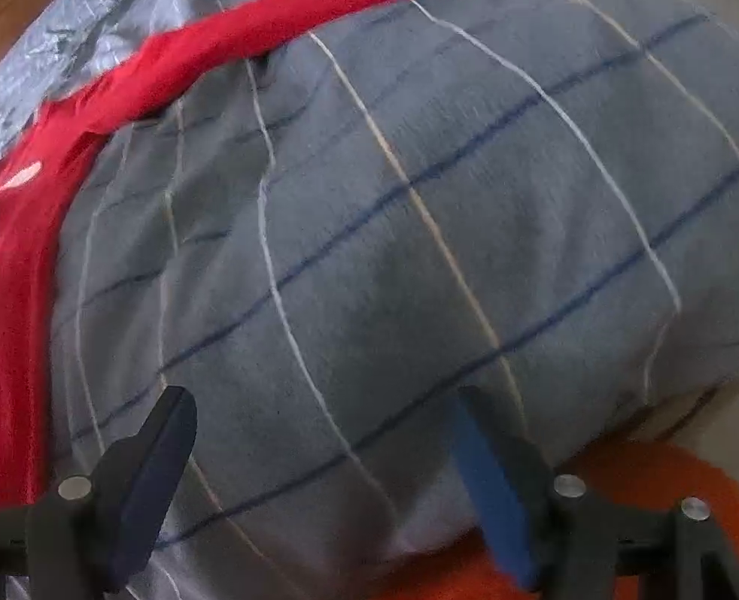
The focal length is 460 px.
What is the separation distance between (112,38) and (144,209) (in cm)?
58.1

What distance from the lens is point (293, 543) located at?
0.408 feet

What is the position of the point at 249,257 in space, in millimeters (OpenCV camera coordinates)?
(-39, -14, 149)

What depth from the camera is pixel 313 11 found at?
22.2 cm

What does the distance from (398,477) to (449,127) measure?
0.10m

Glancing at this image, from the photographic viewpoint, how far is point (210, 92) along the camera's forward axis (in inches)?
9.61

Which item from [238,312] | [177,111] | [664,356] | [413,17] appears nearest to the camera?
[664,356]

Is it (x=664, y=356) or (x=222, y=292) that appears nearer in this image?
(x=664, y=356)

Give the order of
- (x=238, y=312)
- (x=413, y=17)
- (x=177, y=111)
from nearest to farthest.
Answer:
(x=238, y=312) → (x=413, y=17) → (x=177, y=111)

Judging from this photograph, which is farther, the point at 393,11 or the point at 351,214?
the point at 393,11

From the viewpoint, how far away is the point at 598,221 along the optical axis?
11.0 cm

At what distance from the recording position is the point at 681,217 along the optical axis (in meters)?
0.10

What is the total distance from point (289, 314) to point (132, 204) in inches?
4.98

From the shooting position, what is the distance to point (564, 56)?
5.04 inches

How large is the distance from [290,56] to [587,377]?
0.706 feet

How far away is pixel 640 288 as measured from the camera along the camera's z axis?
0.348 ft

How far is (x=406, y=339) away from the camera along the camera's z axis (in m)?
0.12

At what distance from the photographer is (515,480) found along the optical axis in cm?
7.9

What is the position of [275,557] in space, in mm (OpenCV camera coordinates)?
(-27, 80, 126)

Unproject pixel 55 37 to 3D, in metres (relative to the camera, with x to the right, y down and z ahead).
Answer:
(-0.950, -0.805, 1.018)

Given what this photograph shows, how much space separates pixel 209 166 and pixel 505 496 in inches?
7.34

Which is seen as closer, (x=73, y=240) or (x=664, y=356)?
(x=664, y=356)

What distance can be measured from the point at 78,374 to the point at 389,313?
137mm
